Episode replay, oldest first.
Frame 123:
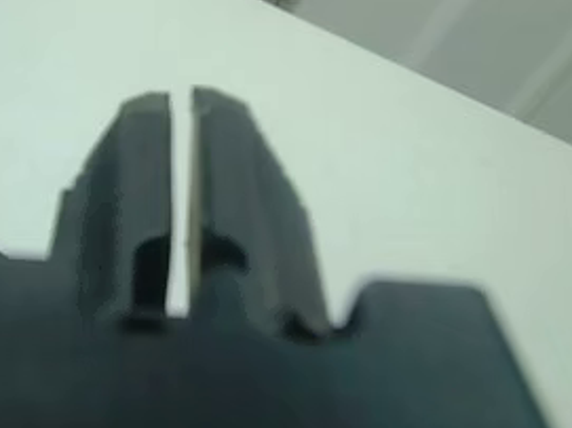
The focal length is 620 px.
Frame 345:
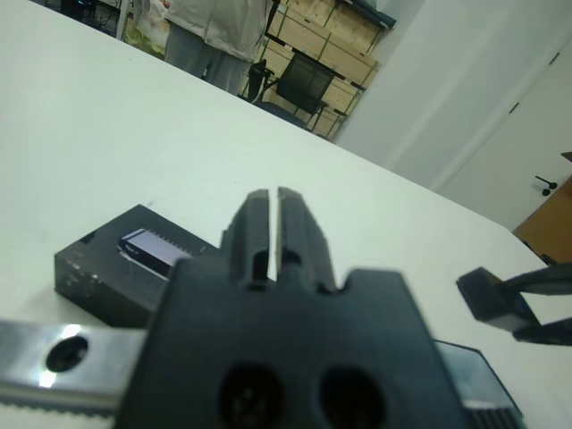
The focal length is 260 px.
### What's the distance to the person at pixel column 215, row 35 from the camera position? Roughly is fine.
Approximately 1030 mm

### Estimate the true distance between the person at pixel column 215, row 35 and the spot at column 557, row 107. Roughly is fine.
Approximately 2037 mm

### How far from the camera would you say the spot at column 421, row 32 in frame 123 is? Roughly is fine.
Approximately 2209 mm

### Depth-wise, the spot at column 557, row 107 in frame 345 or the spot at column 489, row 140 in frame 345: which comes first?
The spot at column 557, row 107 in frame 345

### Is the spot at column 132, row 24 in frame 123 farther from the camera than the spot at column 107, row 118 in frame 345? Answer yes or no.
Yes

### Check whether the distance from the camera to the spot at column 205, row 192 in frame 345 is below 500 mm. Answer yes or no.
Yes

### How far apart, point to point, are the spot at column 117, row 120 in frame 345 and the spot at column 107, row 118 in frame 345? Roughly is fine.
Approximately 9 mm

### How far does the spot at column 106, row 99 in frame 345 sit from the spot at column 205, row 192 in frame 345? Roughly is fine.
Approximately 173 mm

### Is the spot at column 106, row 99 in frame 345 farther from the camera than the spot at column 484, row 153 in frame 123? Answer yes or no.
No

